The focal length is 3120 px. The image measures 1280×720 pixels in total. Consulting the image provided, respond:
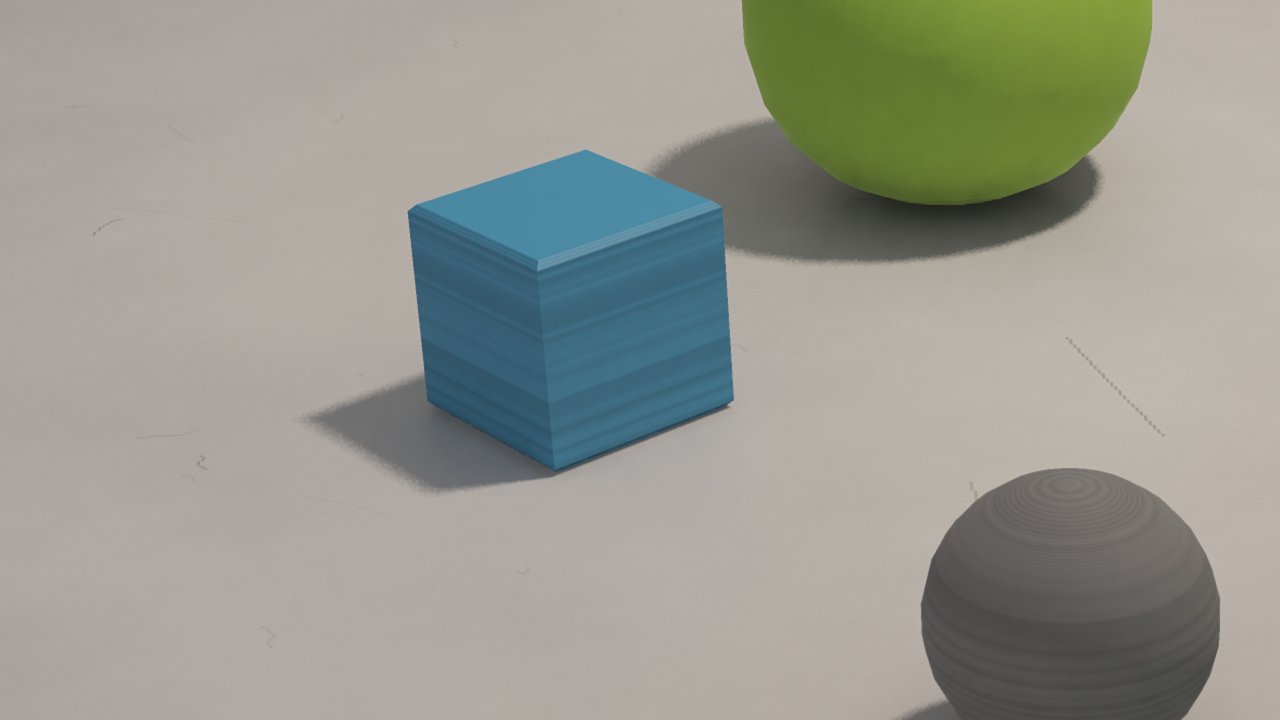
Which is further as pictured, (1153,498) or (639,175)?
(639,175)

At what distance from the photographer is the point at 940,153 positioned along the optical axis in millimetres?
612

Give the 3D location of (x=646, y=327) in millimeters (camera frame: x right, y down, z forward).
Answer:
(1, -6, 544)

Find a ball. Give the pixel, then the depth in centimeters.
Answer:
(1070, 603), 42.1 centimeters

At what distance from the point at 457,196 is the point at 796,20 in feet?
0.303

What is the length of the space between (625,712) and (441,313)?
0.371 ft

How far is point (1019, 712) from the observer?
1.401 feet

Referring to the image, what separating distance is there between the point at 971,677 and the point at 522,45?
0.358m

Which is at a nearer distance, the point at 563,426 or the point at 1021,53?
the point at 563,426

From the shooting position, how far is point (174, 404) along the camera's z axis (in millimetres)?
580

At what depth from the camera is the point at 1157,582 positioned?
0.424 meters

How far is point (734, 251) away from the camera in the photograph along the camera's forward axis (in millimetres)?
630

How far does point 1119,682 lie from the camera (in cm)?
42.3

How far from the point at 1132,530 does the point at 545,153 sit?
28.5 centimetres

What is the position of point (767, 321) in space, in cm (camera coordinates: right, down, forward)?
(2.4, -0.7, 59.6)

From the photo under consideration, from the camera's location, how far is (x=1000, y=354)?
1.888 feet

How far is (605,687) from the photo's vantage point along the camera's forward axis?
47.4cm

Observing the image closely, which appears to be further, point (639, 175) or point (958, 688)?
point (639, 175)
